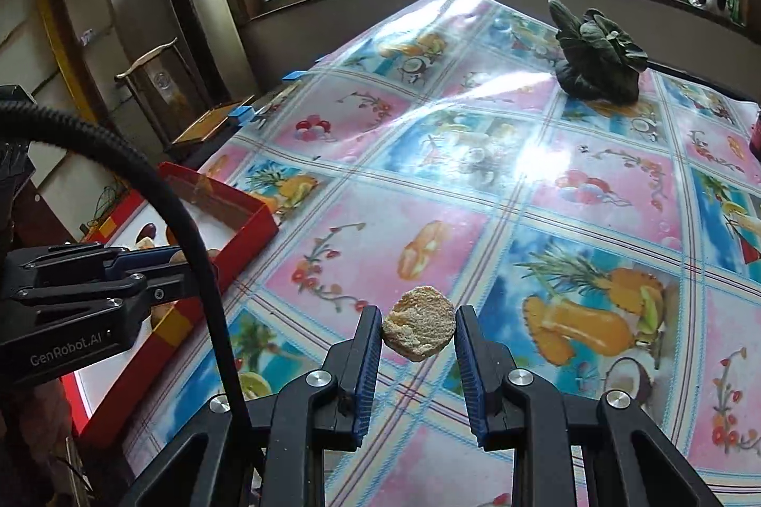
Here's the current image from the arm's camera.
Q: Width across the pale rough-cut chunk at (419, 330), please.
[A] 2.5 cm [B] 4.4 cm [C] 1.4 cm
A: [A] 2.5 cm
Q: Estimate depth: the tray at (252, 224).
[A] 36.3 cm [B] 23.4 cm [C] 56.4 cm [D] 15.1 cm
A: [B] 23.4 cm
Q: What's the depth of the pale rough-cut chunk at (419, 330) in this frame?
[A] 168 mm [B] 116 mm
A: [B] 116 mm
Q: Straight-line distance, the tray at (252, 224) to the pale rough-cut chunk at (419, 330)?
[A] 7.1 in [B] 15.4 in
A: [A] 7.1 in
